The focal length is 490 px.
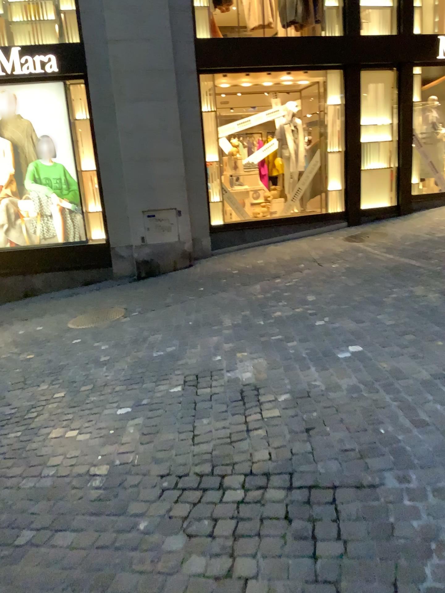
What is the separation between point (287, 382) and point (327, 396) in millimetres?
361

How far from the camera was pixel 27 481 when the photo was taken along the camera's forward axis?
2.57 m

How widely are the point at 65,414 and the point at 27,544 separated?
4.39 feet

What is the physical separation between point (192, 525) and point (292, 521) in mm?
407

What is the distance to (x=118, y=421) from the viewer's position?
10.2 feet

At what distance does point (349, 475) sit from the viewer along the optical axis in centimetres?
217

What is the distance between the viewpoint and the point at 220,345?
425 centimetres

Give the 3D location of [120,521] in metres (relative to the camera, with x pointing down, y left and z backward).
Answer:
(0.99, 0.43, -2.11)

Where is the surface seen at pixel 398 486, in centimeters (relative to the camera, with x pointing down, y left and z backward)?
(82, -74, -204)

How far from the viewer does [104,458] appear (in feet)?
8.75

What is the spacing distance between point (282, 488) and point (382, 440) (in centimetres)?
58

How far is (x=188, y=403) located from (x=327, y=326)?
1595mm

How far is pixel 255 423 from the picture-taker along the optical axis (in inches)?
109

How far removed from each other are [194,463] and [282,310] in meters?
2.66

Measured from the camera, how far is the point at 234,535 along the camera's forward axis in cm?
192

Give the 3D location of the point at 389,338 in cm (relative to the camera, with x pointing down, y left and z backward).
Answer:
(36, -126, -369)

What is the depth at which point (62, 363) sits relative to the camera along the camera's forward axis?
453 cm

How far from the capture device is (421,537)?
5.75 ft
